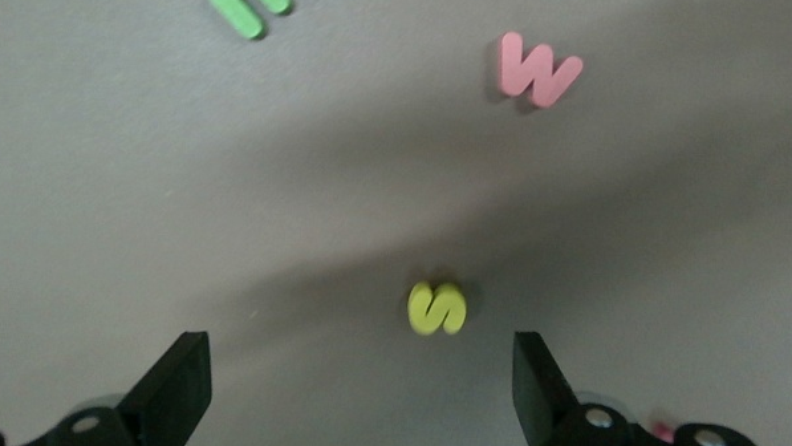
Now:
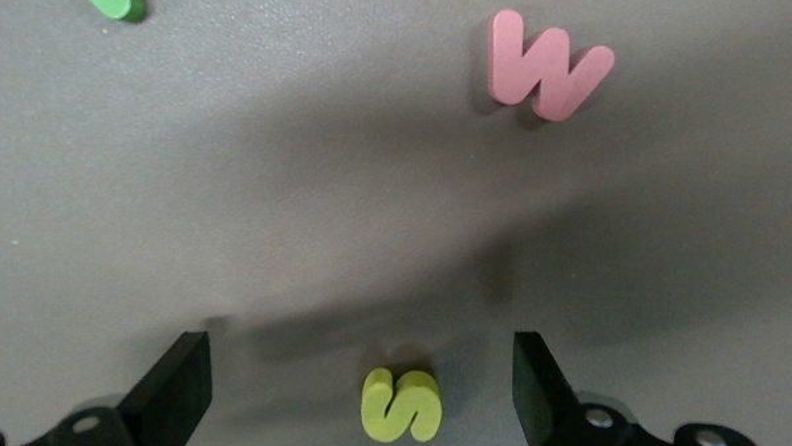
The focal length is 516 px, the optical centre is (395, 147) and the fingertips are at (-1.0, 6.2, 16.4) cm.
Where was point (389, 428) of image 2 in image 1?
[428, 323]
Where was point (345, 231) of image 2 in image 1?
[394, 188]
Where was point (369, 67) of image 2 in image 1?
[416, 71]
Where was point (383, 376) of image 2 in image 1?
[424, 287]
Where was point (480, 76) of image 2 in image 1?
[492, 77]
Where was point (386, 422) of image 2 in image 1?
[427, 320]
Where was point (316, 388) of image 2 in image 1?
[375, 297]
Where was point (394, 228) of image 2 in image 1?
[429, 186]
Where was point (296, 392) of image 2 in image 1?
[361, 300]
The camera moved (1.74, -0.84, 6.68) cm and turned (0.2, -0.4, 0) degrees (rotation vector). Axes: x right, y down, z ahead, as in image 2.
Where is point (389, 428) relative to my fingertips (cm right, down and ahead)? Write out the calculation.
In image 1: (428, 323)
Lens distortion: small
Without the rotation = (428, 323) rotated by (-0.2, 0.4, 0) degrees = (432, 325)
Disparity in y = 325 − 428 = -103 px
Pixels from centre = 325 − 147 = 178 px
Depth = (focal length × move down − pixels from centre × move ahead) ÷ disparity = (516 × (-0.84) − 178 × 6.68) ÷ (-103) = (-433.44 − 1189.04) ÷ (-103) = -1622.48 ÷ (-103) = 15.8 cm
Right of the camera = (x − centre x) × depth ÷ focal length = (389 − 395) × 15.8 ÷ 516 = -0.2 cm
Down from the camera = (y − centre y) × depth ÷ focal length = (428 − 147) × 15.8 ÷ 516 = 8.6 cm
From the fingertips = (right, down, depth) − fingertips = (-0.2, 8.6, 15.8) − (-1.0, 6.2, 16.4) = (0.8, 2.4, -0.6) cm
If I closed now, would that point be between the fingertips? no
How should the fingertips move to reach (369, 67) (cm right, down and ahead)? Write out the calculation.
In image 1: (416, 71)
Lens distortion: small
Without the rotation = (416, 71) rotated by (-0.2, 0.4, 0) degrees = (420, 73)
Disparity in x = 420 − 369 = 51 px
Pixels from centre = 420 − 395 = 25 px
Depth = (focal length × move right − pixels from centre × move ahead) ÷ disparity = (516 × 1.74 − 25 × 6.68) ÷ 51 = (897.84 − 167) ÷ 51 = 730.84 ÷ 51 = 14.3 cm
Right of the camera = (x − centre x) × depth ÷ focal length = (369 − 395) × 14.3 ÷ 516 = -0.7 cm
Down from the camera = (y − centre y) × depth ÷ focal length = (67 − 147) × 14.3 ÷ 516 = -2.2 cm
From the fingertips = (right, down, depth) − fingertips = (-0.7, -2.2, 14.3) − (-1.0, 6.2, 16.4) = (0.3, -8.4, -2.1) cm
If I closed now, would that point be between the fingertips? no
